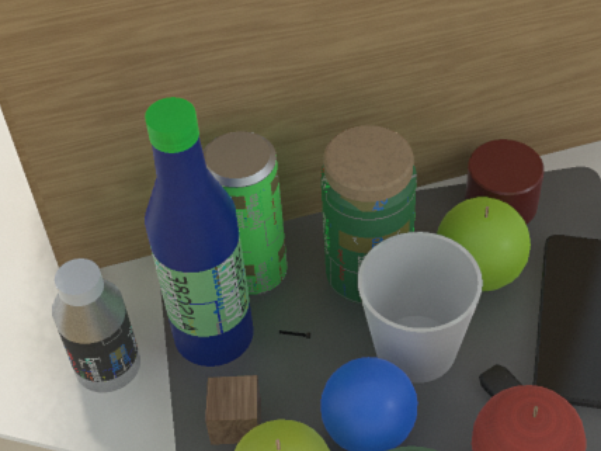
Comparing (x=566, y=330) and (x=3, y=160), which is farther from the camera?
(x=3, y=160)

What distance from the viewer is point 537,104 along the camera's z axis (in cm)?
89.1

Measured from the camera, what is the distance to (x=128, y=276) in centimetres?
88.2

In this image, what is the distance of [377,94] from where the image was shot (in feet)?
2.724

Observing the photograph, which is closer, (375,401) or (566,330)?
(375,401)

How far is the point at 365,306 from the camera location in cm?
75.0

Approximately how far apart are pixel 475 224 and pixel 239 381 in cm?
20.8

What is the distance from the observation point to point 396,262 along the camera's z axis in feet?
2.615

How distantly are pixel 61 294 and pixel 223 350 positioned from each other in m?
0.130

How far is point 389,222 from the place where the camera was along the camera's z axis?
2.538 feet

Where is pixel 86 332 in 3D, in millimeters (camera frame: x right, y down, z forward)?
(-144, 72, 757)

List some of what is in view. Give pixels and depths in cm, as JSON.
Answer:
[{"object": "can", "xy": [254, 203], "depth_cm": 77.8}, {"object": "cup", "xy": [419, 298], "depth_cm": 82.5}]

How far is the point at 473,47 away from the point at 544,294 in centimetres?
19.6

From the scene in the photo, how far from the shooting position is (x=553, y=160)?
3.078 ft

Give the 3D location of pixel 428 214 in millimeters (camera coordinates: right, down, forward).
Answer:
(106, -9, 907)

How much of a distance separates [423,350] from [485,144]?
213 millimetres

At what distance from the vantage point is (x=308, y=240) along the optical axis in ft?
2.937
